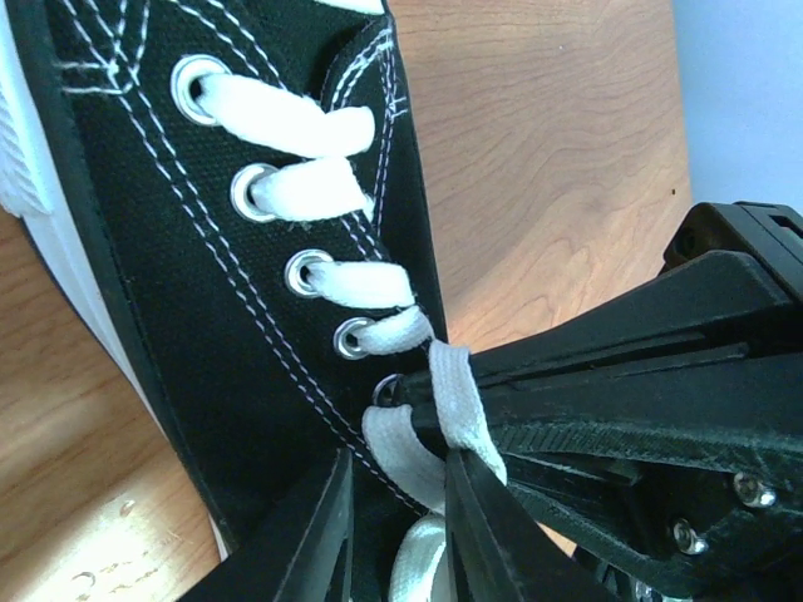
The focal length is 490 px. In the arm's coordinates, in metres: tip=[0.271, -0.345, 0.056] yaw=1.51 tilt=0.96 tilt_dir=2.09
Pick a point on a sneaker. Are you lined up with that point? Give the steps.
Sneaker: at (213, 184)
Where the gripper would land, going straight down: (400, 480)
Error right in the picture ≈ -0.034 m
Error up in the picture ≈ 0.052 m
Picture right, in the arm's axes = (cos(yaw), sin(yaw)) = (cos(1.51), sin(1.51)) = (0.061, 0.998)
Picture up, in the arm's axes = (-sin(yaw), cos(yaw)) = (-0.998, 0.061)
Move = error right × picture right + error up × picture up = -0.034 × (0.061, 0.998) + 0.052 × (-0.998, 0.061) = (-0.054, -0.031) m
New position = tip + move = (0.271, -0.345) + (-0.054, -0.031) = (0.217, -0.376) m
Distance to move = √((-0.054)² + (-0.031)²) = 0.062 m
Lined up (within 0.02 m)? 0.062 ≥ 0.02, so no
